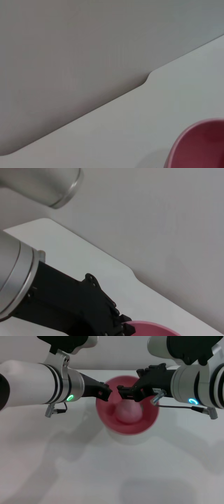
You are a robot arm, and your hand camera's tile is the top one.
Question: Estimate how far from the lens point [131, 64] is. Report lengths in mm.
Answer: 482

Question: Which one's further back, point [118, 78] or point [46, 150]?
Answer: point [118, 78]

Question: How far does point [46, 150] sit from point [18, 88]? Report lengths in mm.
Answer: 123

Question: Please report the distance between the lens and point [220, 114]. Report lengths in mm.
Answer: 424

